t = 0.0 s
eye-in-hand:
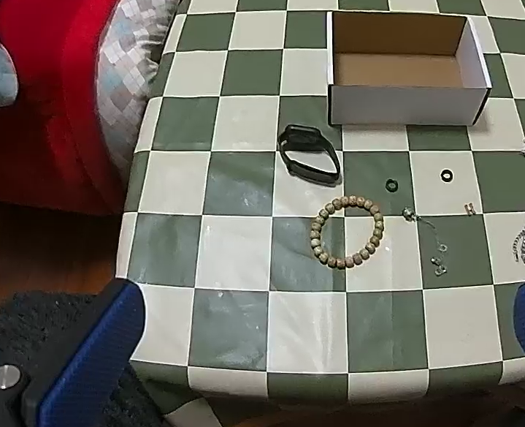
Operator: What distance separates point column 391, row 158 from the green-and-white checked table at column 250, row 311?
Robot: 8.9 inches
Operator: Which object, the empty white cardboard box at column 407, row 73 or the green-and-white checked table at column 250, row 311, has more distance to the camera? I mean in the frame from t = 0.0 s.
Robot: The empty white cardboard box
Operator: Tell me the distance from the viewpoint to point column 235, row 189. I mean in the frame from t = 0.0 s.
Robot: 19.2 inches
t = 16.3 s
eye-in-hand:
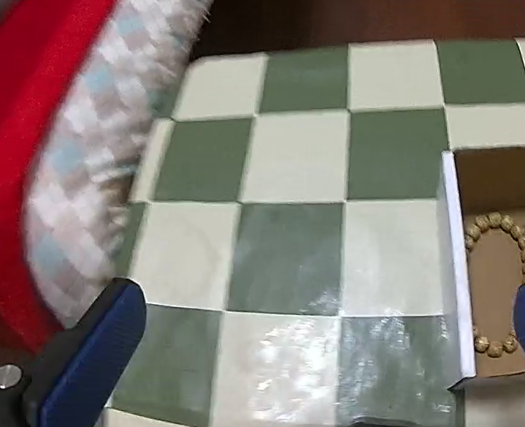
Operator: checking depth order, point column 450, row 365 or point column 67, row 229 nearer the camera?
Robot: Point column 450, row 365
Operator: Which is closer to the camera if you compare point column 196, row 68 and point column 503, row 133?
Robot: Point column 503, row 133
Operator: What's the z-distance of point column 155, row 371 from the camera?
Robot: 11.1 inches
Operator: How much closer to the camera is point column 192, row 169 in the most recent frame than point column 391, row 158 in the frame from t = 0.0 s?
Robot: 5.1 inches
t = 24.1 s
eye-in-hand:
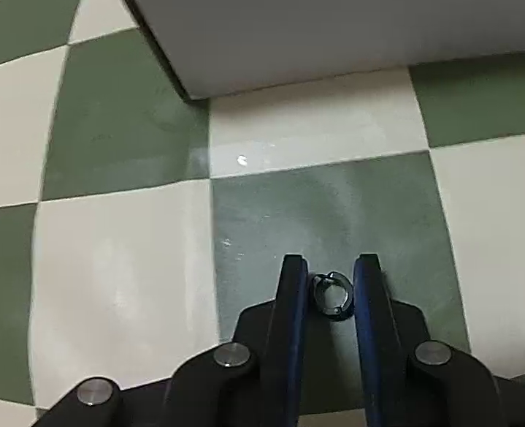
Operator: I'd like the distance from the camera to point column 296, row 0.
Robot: 4.8 inches
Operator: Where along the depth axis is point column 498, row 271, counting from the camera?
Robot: 5.0 inches
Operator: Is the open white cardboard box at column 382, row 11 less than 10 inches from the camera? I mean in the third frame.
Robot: Yes
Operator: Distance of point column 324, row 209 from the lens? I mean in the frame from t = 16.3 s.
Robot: 12.0 inches
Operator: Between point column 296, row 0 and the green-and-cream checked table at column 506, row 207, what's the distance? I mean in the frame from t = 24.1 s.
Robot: 3.7 inches
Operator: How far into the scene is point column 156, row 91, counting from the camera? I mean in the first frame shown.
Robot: 22.0 inches
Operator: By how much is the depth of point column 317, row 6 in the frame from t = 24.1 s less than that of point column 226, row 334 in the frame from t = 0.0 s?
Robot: 11.9 inches
